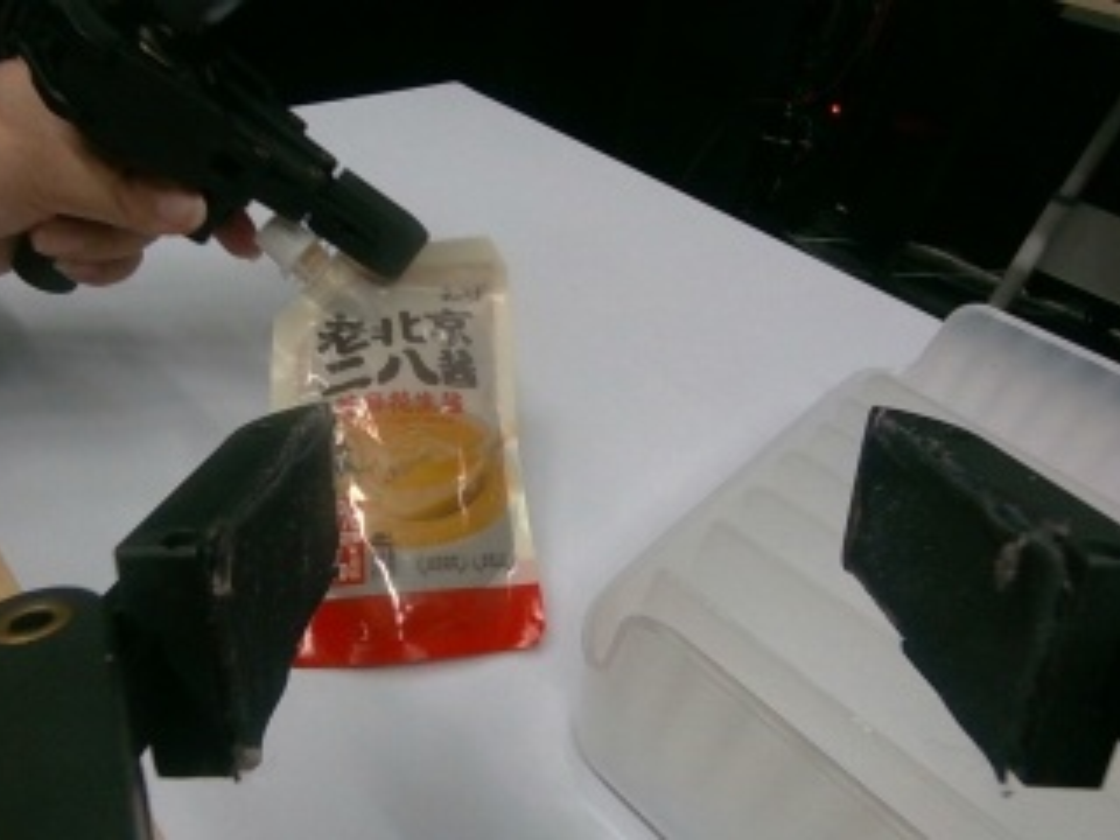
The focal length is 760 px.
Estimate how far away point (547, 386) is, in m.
0.38
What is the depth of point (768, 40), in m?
1.48
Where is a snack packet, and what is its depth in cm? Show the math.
Position in the image: (390, 351)
Opposite edges: (385, 287), (423, 660)
Span in the image = √((423 − 385)² + (660 − 287)²) = 375 px
Actual span ≈ 14.1 cm
Depth = focal length × actual span ÷ span in the image = 760 × 14.1 ÷ 375 = 28.6 cm
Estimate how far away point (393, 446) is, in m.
0.29
